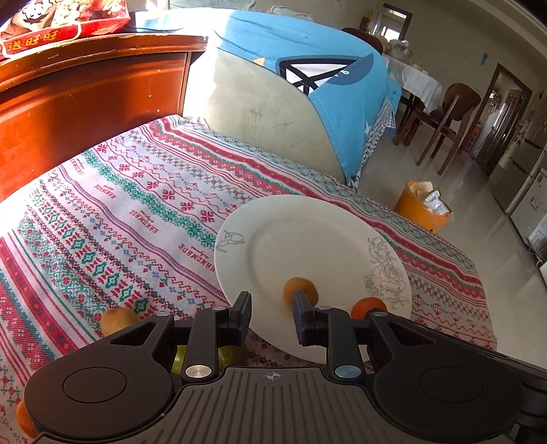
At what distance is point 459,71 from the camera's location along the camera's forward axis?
8.349 ft

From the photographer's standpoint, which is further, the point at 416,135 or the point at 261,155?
the point at 416,135

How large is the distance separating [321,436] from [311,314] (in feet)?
0.232

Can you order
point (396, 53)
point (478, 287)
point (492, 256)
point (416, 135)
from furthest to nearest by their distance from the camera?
point (416, 135), point (396, 53), point (492, 256), point (478, 287)

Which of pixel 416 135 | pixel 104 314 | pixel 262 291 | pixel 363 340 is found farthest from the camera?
pixel 416 135

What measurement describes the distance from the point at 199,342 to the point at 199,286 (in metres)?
0.126

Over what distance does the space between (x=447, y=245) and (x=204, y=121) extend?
46.3cm

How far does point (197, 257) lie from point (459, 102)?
2080mm

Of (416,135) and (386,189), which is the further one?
(416,135)

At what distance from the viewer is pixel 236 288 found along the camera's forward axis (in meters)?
0.192

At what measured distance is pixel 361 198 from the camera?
14.01 inches

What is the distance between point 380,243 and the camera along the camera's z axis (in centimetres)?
28.3

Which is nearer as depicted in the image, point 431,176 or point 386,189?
point 386,189

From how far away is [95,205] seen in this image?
214 mm

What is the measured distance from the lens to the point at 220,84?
0.362m

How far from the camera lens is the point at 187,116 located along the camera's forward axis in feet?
1.374

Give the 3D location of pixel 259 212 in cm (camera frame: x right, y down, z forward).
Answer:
(-1.6, -2.6, 26.9)

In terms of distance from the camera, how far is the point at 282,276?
0.734 ft

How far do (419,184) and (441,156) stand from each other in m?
2.037

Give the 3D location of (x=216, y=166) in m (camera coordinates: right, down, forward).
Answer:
(-0.078, -0.095, 0.329)

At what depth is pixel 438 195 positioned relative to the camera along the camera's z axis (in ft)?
2.206

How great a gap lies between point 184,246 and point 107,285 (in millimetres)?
78

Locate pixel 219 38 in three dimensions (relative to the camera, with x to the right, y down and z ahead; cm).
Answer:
(-8.9, -31.9, 31.4)
